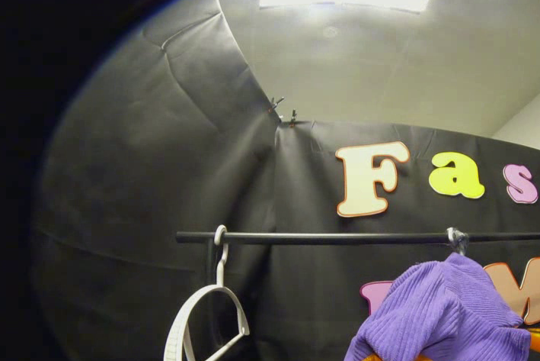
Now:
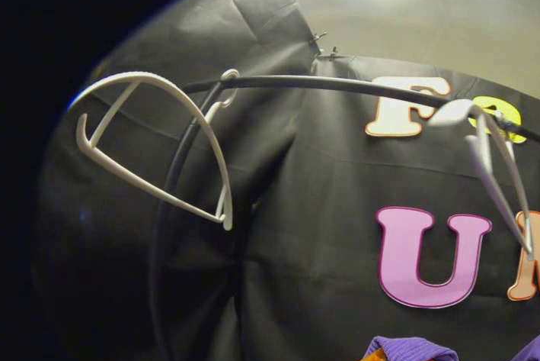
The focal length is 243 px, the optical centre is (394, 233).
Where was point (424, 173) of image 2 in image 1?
[395, 246]
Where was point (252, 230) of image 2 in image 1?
[257, 316]
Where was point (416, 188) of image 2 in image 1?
[389, 262]
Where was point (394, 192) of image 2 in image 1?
[371, 268]
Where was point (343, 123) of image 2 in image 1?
[315, 204]
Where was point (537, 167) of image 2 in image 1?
[497, 216]
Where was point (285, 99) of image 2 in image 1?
[259, 189]
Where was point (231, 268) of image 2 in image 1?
[248, 349]
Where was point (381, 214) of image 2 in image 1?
[364, 290]
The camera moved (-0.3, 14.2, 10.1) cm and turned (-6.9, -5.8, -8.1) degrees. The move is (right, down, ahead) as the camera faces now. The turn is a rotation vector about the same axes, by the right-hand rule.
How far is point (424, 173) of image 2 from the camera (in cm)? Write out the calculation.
In image 1: (395, 246)
Lens distortion: too large to triangulate
Estimated depth ≈ 62.2 cm
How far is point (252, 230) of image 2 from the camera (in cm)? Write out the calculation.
In image 1: (257, 316)
Lens distortion: too large to triangulate
Estimated depth ≈ 51.2 cm
